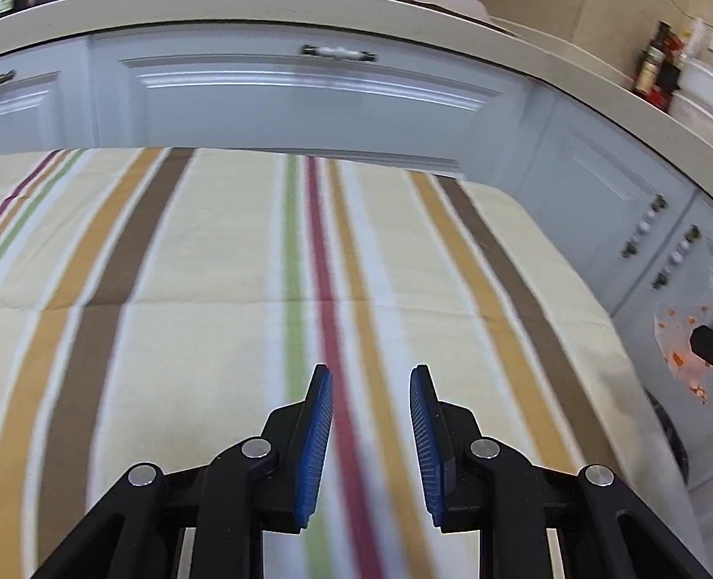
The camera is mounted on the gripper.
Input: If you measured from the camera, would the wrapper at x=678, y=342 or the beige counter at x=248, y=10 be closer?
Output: wrapper
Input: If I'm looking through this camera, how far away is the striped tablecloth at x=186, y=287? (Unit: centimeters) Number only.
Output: 21.8
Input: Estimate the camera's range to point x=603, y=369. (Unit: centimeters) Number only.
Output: 23.3
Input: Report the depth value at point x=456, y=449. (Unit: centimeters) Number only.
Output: 8.0
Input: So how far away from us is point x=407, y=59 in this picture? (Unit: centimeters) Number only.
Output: 53.9
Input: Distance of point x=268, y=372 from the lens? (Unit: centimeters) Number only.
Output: 18.9
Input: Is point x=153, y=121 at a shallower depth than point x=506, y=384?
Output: Nope
